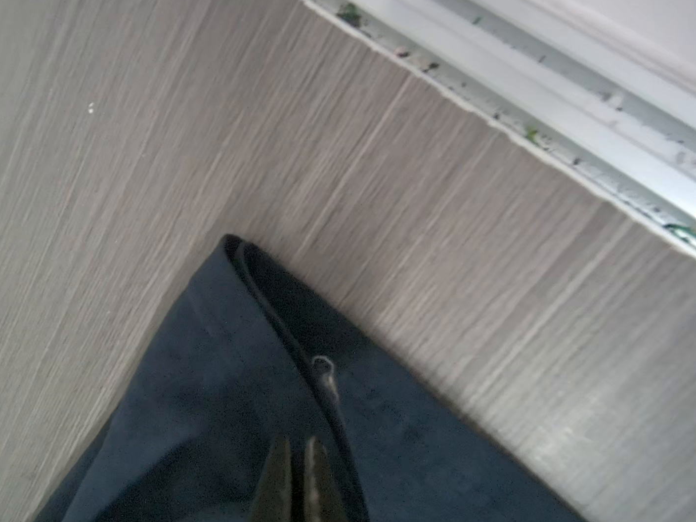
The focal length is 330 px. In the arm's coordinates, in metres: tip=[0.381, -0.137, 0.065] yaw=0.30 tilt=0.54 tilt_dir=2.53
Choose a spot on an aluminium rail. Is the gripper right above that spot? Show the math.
Aluminium rail: at (627, 135)
Where the gripper would land: (361, 385)
Gap right in the picture ≈ 0.090 m
Gap up in the picture ≈ 0.092 m
Picture right, in the arm's axes = (cos(yaw), sin(yaw)) = (cos(0.30), sin(0.30)) = (0.955, 0.296)
Picture up, in the arm's axes = (-sin(yaw), cos(yaw)) = (-0.296, 0.955)
Move = gap right · picture right + gap up · picture up = 0.090 · (0.955, 0.296) + 0.092 · (-0.296, 0.955) = (0.059, 0.114) m
Target = tip + move = (0.381, -0.137) + (0.059, 0.114) = (0.440, -0.023) m
Length of the move = √(0.059² + 0.114²) = 0.128 m
Lined up (within 0.02 m)? 0.128 ≥ 0.02, so no
